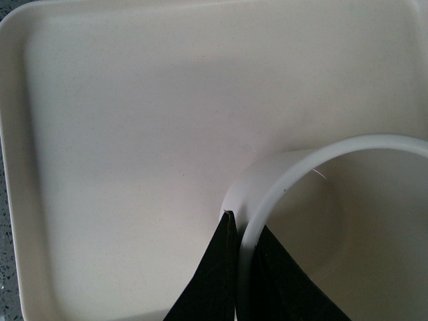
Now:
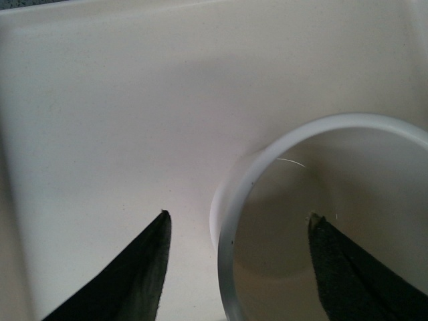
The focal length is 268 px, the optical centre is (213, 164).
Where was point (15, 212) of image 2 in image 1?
[39, 186]
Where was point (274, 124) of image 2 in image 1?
[283, 118]
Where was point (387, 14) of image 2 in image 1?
[393, 22]
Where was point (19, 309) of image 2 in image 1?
[40, 275]
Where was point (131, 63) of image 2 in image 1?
[153, 55]
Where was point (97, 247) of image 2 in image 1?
[113, 223]
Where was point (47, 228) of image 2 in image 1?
[69, 203]
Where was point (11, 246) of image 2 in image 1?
[35, 217]
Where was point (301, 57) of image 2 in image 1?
[311, 58]
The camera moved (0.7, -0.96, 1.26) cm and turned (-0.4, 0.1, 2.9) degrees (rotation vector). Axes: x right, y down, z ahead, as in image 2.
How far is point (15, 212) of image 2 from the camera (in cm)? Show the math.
Match in image 1: (39, 186)
Lens distortion: small
Without the rotation = (39, 186) rotated by (0.4, -0.1, -2.9) degrees = (40, 193)
Shift in x = 40 - 15 = 25 px
Pixels from centre = 40 - 213 = -173 px
Depth = (focal length * move right - pixels from centre * move ahead) / shift = (268 * 0.7 - (-173) * 1.26) / 25 = (187.6 - (-217.98)) / 25 = 405.58 / 25 = 16.2 cm
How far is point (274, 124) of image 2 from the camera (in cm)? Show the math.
Match in image 1: (283, 118)
Lens distortion: small
Without the rotation = (283, 118) rotated by (0.4, -0.1, -2.9) degrees = (280, 113)
Shift in y = 113 - 124 = -11 px
Pixels from centre = 113 - 164 = -51 px
Depth = (focal length * move down - pixels from centre * move ahead) / shift = (268 * (-0.96) - (-51) * 1.26) / (-11) = (-257.28 - (-64.26)) / (-11) = -193.02 / (-11) = 17.5 cm
